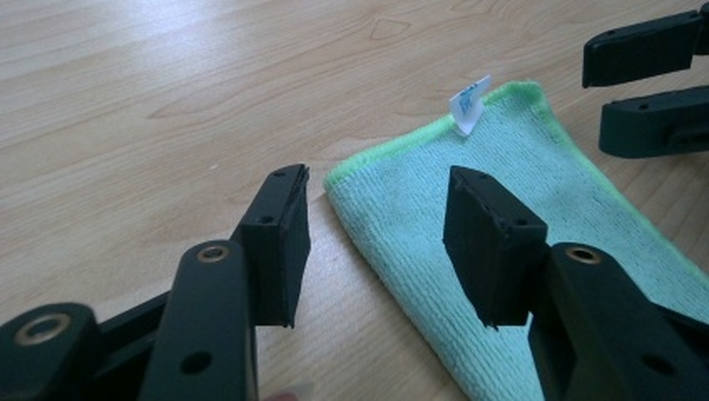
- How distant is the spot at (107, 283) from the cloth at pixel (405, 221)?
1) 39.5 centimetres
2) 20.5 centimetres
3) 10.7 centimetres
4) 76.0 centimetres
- 3) 10.7 centimetres
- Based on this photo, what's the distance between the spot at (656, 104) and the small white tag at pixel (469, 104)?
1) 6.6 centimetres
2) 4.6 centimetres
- 1) 6.6 centimetres
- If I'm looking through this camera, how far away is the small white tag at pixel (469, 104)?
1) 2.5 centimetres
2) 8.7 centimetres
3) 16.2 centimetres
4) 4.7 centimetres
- 3) 16.2 centimetres
